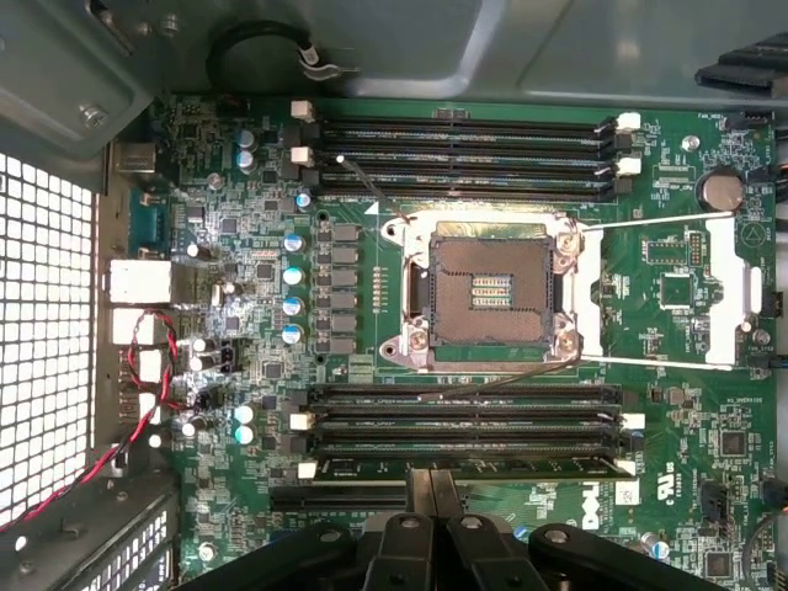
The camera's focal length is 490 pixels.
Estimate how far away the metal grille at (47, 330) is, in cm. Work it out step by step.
True size ≈ 10.8 cm
Edge pixels: (47, 174), (47, 495)
Size in pixels = 495 - 174 = 321 px
Depth = focal length × true size / size in pixels = 490 × 10.8 / 321 = 16.5 cm
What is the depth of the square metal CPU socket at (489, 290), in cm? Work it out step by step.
True size ≈ 5.9 cm
Edge pixels: (430, 290), (552, 290)
Size in pixels = 552 - 430 = 122 px
Depth = focal length × true size / size in pixels = 490 × 5.9 / 122 = 23.7 cm
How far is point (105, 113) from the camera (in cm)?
15.8
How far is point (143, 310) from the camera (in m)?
0.197
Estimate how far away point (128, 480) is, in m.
0.208
